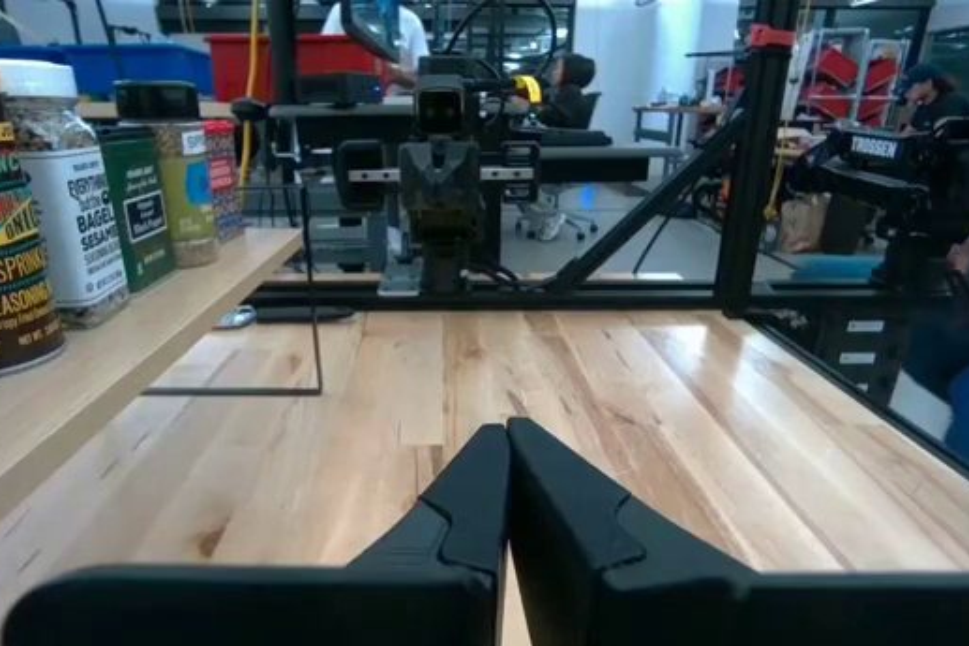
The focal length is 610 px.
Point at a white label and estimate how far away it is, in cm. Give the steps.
Location: (70, 193)
Edges: (59, 152), (95, 302)
Size in the image = sqrt((95 - 59)^2 + (302 - 152)^2) = 154 px
True size ≈ 6.4 cm
Distance = focal length * true size / size in the image = 610 * 6.4 / 154 = 25.4 cm
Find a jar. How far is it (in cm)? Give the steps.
Location: (53, 133)
Edges: (36, 63), (102, 322)
Size in the image = sqrt((102 - 36)^2 + (322 - 63)^2) = 267 px
True size ≈ 10.8 cm
Distance = focal length * true size / size in the image = 610 * 10.8 / 267 = 24.7 cm
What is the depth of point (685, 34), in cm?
455.0
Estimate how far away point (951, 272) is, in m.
0.753
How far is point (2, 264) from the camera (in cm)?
21.4
